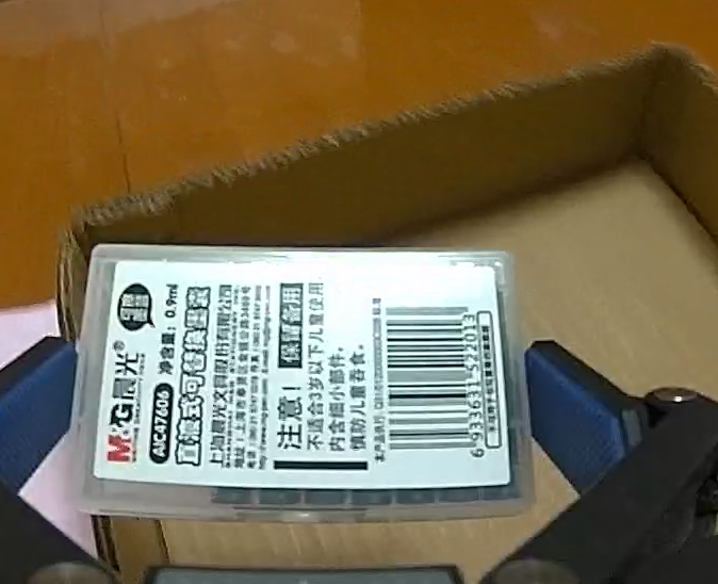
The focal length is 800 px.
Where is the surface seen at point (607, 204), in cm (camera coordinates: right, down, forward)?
(10.9, -3.6, 33.3)

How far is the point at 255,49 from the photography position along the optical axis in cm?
41.8

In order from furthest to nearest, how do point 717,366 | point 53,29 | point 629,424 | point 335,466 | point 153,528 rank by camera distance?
point 53,29 → point 717,366 → point 153,528 → point 335,466 → point 629,424

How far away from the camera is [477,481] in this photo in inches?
5.33

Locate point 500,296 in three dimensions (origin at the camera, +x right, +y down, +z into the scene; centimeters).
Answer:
(2.7, 0.1, 14.9)

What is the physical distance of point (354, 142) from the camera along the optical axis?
279 millimetres

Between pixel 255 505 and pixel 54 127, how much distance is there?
1.039ft

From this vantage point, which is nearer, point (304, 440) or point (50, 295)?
point (304, 440)

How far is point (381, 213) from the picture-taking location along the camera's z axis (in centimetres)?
31.3

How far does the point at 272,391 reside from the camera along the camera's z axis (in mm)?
140

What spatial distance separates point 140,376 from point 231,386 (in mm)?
17

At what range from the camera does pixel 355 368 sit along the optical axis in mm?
143

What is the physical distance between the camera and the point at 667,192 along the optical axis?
0.334 meters

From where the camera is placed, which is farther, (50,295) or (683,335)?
(50,295)

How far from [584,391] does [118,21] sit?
403mm

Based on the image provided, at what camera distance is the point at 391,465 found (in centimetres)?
13.6

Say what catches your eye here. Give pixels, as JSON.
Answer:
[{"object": "clear plastic case", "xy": [302, 379]}]

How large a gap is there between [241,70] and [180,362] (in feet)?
0.983
